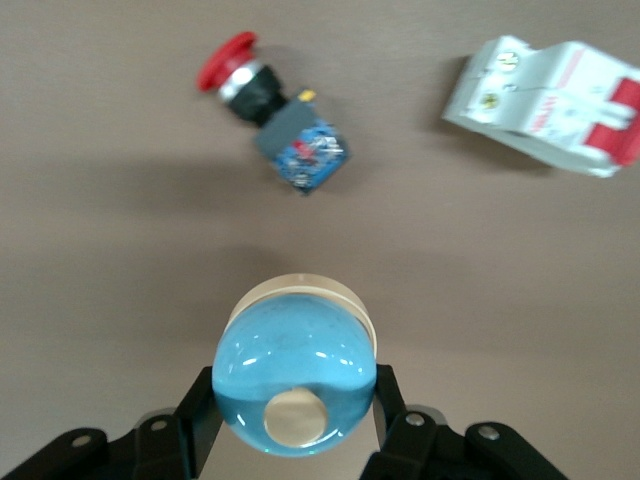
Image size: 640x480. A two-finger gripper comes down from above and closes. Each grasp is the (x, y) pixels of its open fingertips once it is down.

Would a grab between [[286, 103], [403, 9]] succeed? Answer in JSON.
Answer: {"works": false, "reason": "finger_hits_object"}

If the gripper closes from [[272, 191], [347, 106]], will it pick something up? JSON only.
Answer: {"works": true}

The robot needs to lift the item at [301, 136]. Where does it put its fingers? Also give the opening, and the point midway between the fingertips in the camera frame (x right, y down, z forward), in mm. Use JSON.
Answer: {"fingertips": [[244, 153], [323, 74]], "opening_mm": 58, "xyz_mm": [-21, -66, 202]}

